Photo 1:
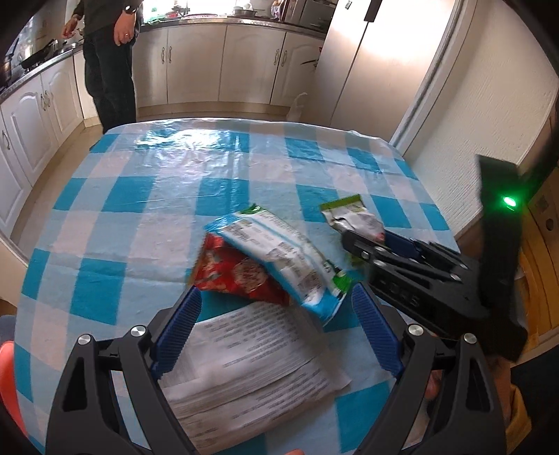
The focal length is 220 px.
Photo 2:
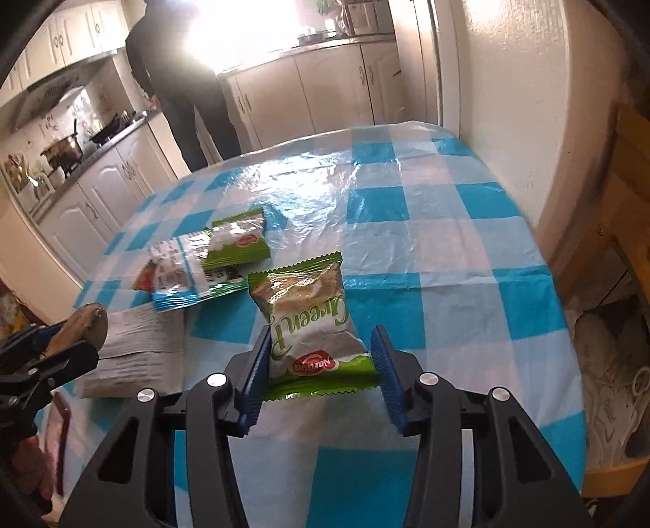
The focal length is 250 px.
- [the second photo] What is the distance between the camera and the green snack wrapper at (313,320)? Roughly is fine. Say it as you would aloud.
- one hundred thirteen millimetres
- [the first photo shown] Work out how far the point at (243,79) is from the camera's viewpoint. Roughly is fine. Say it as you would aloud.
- one thousand two hundred eighty-one millimetres
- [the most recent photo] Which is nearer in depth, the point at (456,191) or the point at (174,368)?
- the point at (174,368)
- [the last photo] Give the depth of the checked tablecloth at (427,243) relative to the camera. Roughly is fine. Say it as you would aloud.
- one hundred seventy-nine millimetres
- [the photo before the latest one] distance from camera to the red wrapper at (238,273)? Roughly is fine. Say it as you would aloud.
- one hundred fifty-two millimetres
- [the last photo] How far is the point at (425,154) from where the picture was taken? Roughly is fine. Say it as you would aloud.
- two hundred sixty-seven millimetres
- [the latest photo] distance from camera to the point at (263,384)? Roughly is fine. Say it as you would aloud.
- ninety-two millimetres
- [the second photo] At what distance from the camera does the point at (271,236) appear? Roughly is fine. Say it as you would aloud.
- two hundred twenty-two millimetres
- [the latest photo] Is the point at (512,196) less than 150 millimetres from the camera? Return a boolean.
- false
